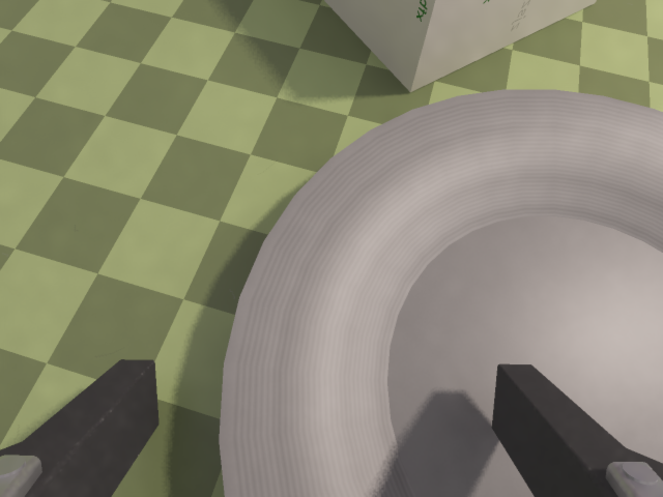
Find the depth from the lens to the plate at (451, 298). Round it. The estimated depth of the plate at (451, 298) from the camera is 14 cm.
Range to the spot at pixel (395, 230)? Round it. From the look of it, the spot at pixel (395, 230) is 14 cm from the camera.
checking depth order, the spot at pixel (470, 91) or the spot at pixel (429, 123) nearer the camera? In the comparison between the spot at pixel (470, 91) and the spot at pixel (429, 123), the closer to the camera is the spot at pixel (429, 123).
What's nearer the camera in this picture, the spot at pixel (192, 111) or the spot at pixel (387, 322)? Looking at the spot at pixel (192, 111) and the spot at pixel (387, 322), the camera sits closer to the spot at pixel (387, 322).
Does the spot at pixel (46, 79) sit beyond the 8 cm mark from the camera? Yes.
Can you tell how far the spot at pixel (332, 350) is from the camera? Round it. The spot at pixel (332, 350) has a depth from the camera of 12 cm.
